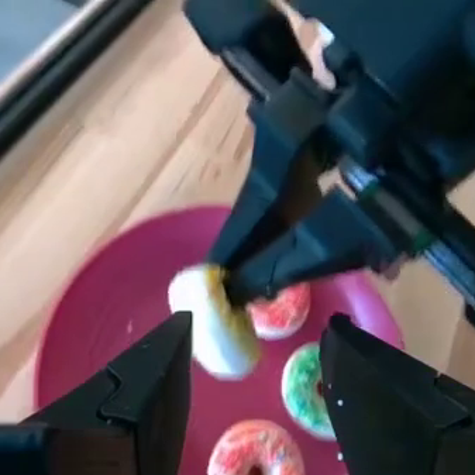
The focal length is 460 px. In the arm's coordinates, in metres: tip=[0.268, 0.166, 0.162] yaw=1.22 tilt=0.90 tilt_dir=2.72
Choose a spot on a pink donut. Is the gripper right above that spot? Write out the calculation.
Pink donut: pixel (255, 465)
Where the gripper would land: (218, 442)
Offset right in the picture: about 0.020 m
Offset up in the picture: about -0.010 m
Picture right, in the arm's axes = (cos(yaw), sin(yaw)) = (cos(1.22), sin(1.22)) = (0.344, 0.939)
Picture up, in the arm's axes = (-sin(yaw), cos(yaw)) = (-0.939, 0.344)
Move = offset right * picture right + offset up * picture up = 0.020 * (0.344, 0.939) + (-0.010) * (-0.939, 0.344) = (0.016, 0.015) m
Target = tip + move = (0.268, 0.166) + (0.016, 0.015) = (0.284, 0.181) m
Length of the move = sqrt(0.016^2 + 0.015^2) = 0.022 m
Lined up (within 0.02 m)? 0.022 >= 0.02, so no
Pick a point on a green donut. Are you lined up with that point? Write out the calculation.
Green donut: pixel (302, 401)
Where the gripper would land: (218, 442)
Offset right in the picture: about 0.044 m
Offset up in the picture: about 0.022 m
Picture right, in the arm's axes = (cos(yaw), sin(yaw)) = (cos(1.22), sin(1.22)) = (0.344, 0.939)
Picture up, in the arm's axes = (-sin(yaw), cos(yaw)) = (-0.939, 0.344)
Move = offset right * picture right + offset up * picture up = 0.044 * (0.344, 0.939) + 0.022 * (-0.939, 0.344) = (-0.006, 0.049) m
Target = tip + move = (0.268, 0.166) + (-0.006, 0.049) = (0.262, 0.215) m
Length of the move = sqrt((-0.006)^2 + 0.049^2) = 0.049 m
Lined up (within 0.02 m)? 0.049 >= 0.02, so no
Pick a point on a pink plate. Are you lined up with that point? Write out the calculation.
Pink plate: pixel (112, 307)
Where the gripper would land: (218, 442)
Offset right in the picture: about -0.063 m
Offset up in the picture: about 0.073 m
Picture right, in the arm's axes = (cos(yaw), sin(yaw)) = (cos(1.22), sin(1.22)) = (0.344, 0.939)
Picture up, in the arm's axes = (-sin(yaw), cos(yaw)) = (-0.939, 0.344)
Move = offset right * picture right + offset up * picture up = -0.063 * (0.344, 0.939) + 0.073 * (-0.939, 0.344) = (-0.090, -0.034) m
Target = tip + move = (0.268, 0.166) + (-0.090, -0.034) = (0.178, 0.132) m
Length of the move = sqrt((-0.090)^2 + (-0.034)^2) = 0.096 m
Lined up (within 0.02 m)? 0.096 >= 0.02, so no
